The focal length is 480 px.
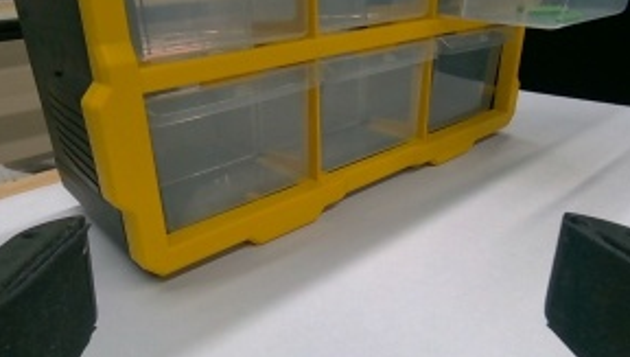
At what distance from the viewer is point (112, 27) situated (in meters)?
0.208

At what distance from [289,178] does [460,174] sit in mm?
156

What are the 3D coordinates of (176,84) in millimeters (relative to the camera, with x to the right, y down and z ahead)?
(-71, -48, 239)

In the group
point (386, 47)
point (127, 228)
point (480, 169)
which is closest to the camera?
point (127, 228)

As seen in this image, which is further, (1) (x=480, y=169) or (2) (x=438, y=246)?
(1) (x=480, y=169)

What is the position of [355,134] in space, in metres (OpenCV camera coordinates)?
(0.029, -0.032, 0.361)

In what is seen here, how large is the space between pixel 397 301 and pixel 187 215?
12.9 centimetres

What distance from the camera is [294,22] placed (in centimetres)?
29.0

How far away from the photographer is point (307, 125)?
1.054ft

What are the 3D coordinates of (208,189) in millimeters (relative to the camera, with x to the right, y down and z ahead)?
(-65, 7, 285)

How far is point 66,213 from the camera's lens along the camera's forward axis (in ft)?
1.138

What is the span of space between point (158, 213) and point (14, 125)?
46.11 inches

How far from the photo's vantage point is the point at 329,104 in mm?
333

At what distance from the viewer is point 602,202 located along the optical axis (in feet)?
1.158

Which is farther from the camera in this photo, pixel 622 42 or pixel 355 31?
pixel 622 42

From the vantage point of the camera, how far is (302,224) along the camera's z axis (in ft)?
1.066

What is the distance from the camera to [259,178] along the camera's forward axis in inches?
12.16

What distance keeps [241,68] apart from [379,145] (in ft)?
0.505

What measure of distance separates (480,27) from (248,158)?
23.7 centimetres

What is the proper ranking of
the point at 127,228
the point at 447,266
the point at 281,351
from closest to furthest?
the point at 281,351
the point at 127,228
the point at 447,266

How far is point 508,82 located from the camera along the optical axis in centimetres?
47.1

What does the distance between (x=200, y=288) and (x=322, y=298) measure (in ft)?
0.229

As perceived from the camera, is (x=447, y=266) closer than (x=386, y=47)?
Yes
